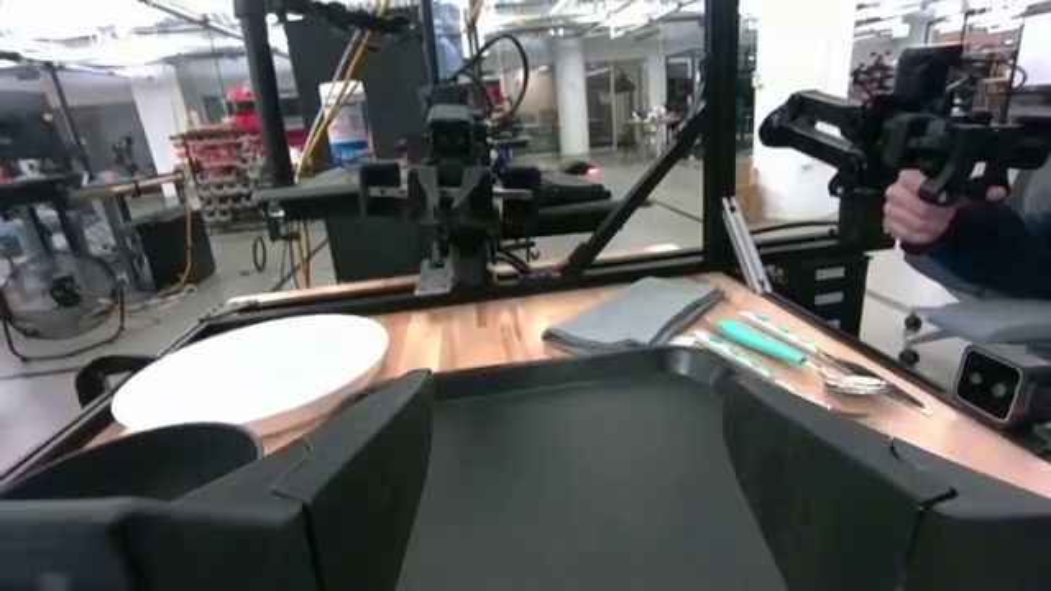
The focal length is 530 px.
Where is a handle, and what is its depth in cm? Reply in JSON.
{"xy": [739, 334], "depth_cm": 56.0}
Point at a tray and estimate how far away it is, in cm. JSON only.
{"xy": [582, 499], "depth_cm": 34.1}
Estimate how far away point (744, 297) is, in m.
0.669
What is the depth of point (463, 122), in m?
0.542
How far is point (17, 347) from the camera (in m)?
2.903
